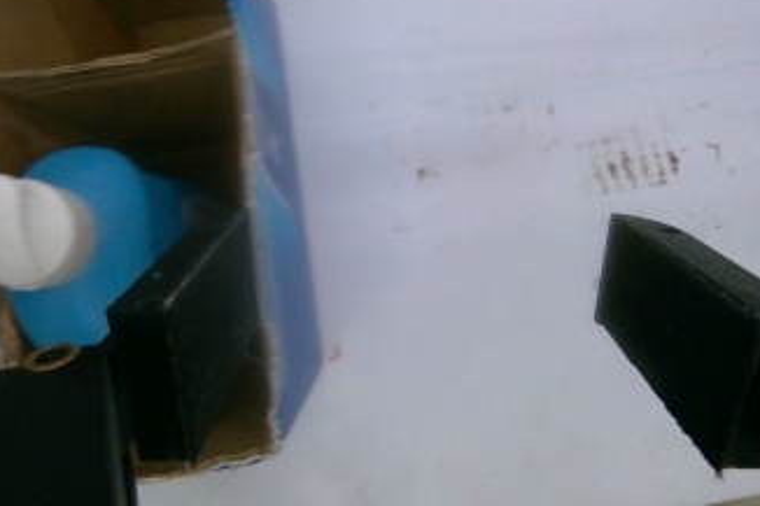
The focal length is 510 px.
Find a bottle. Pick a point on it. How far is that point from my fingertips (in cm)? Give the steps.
Where the fingertips would meet: at (421, 260), depth ≈ 11.4 cm
Bottle: at (73, 225), depth ≈ 15.0 cm
Ahead = object depth − fingertip depth = 15.0 − 11.4 = 3.6 cm
Right of the fingertips ≈ -10.1 cm
Down from the fingertips ≈ -0.8 cm
Distance = √(ahead² + right² + down²) = √(3.6² + (-10.1)² + (-0.8)²) = 10.8 cm
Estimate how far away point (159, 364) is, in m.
0.071
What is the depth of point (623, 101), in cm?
35.9
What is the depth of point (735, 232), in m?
0.356
